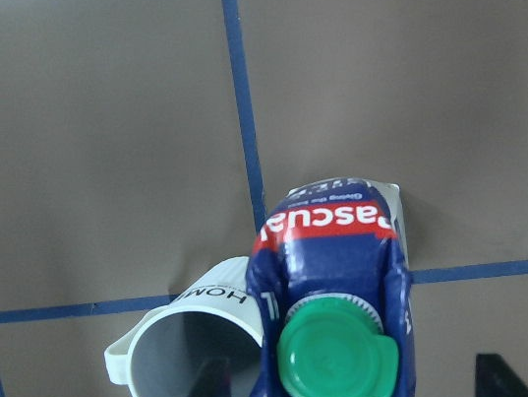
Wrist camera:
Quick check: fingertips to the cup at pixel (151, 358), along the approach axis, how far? about 9.3 cm
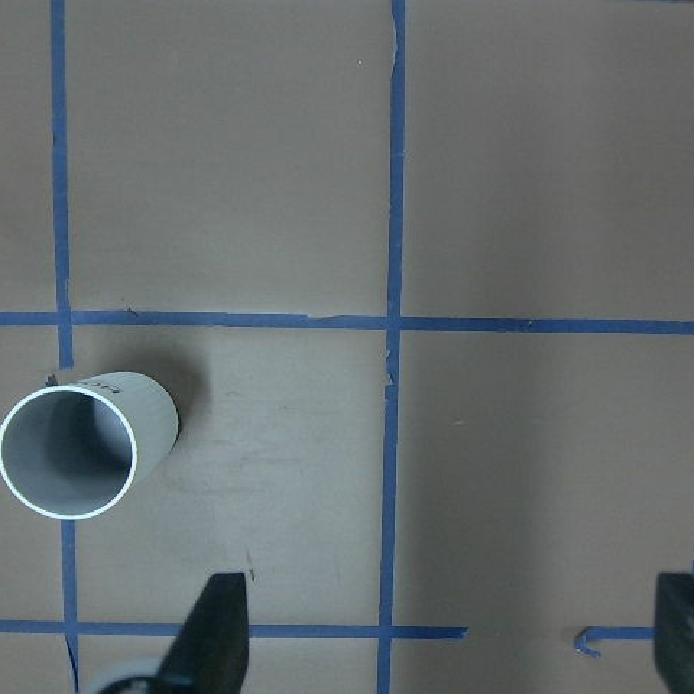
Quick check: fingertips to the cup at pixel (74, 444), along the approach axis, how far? about 31.4 cm
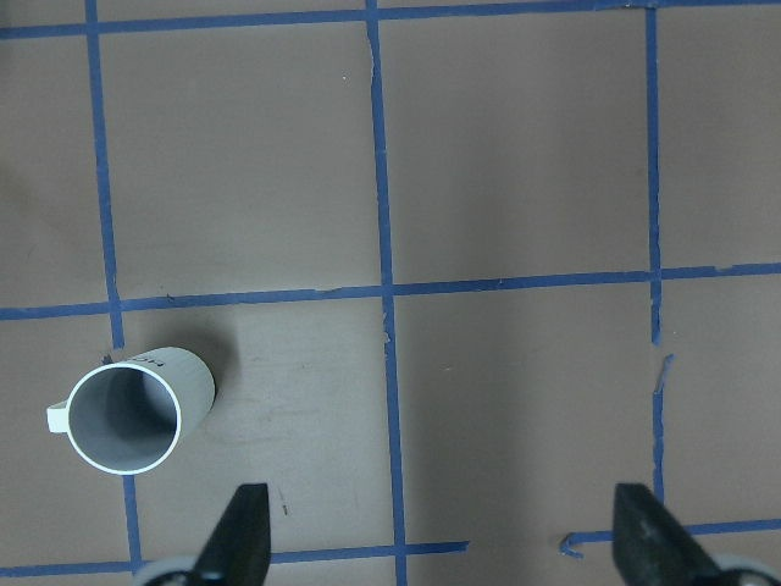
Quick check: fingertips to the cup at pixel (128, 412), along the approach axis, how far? about 31.4 cm
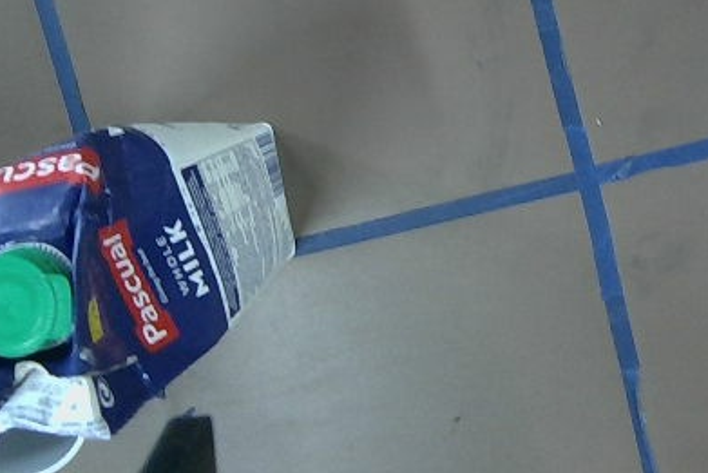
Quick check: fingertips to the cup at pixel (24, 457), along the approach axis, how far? about 19.8 cm
